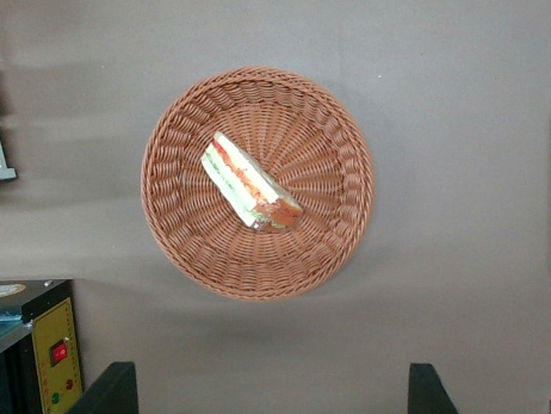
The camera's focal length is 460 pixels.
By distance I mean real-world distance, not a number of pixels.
straight-line distance the spot at (131, 321) to the spot at (268, 123) = 0.347 m
straight-line distance the spot at (304, 153) to the spot at (395, 221) = 0.158 m
straight-line distance the spot at (92, 43) to the spot at (243, 370) = 0.498 m
the spot at (268, 123) depth = 0.619 m
estimated depth of the spot at (243, 370) = 0.679 m
camera-to-spot at (92, 43) distance = 0.636 m
the spot at (304, 153) z-depth = 0.620 m
distance from camera to the spot at (226, 395) = 0.686 m
